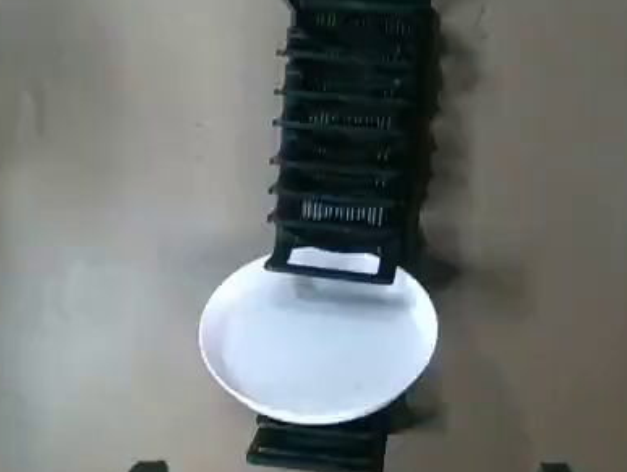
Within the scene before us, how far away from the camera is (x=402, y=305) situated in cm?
52.6

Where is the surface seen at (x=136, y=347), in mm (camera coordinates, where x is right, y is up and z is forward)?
(-170, -110, 637)

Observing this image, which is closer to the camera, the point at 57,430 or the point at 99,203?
the point at 99,203

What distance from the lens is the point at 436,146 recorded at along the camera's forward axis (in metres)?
0.545

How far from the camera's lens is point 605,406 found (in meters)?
0.556

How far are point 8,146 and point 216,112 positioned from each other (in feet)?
0.664

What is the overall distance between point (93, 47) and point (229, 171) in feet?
0.529

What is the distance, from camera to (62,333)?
0.649m

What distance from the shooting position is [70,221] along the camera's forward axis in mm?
625

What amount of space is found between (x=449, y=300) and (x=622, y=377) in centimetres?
17.7

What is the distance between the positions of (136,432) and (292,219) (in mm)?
290

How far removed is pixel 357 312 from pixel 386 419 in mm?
119

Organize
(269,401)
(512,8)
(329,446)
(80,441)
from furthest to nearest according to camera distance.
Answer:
(80,441)
(329,446)
(512,8)
(269,401)

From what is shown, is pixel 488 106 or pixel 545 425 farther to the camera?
pixel 545 425

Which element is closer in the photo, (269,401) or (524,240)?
(269,401)

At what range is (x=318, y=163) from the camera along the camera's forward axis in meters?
0.527

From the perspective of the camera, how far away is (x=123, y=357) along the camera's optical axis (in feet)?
2.105

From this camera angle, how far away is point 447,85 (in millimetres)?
533

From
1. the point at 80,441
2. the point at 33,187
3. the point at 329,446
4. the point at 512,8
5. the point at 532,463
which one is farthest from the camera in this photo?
the point at 80,441

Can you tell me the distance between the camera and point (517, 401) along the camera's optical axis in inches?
22.53

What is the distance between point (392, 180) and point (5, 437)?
0.487 m

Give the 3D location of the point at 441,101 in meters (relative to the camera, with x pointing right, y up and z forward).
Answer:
(0.111, 0.117, 0.537)

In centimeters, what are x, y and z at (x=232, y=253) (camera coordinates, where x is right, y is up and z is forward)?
(-7.3, -1.7, 60.0)
